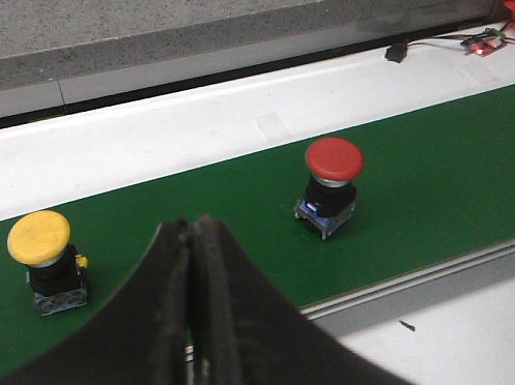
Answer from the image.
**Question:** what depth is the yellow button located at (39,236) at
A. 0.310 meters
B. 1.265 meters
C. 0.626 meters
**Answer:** A

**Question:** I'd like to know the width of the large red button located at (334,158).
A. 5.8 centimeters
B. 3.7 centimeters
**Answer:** B

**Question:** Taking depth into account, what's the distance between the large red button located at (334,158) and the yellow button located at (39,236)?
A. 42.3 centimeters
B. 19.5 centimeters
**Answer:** B

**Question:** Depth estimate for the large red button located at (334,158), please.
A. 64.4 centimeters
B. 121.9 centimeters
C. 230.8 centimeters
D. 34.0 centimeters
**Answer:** D

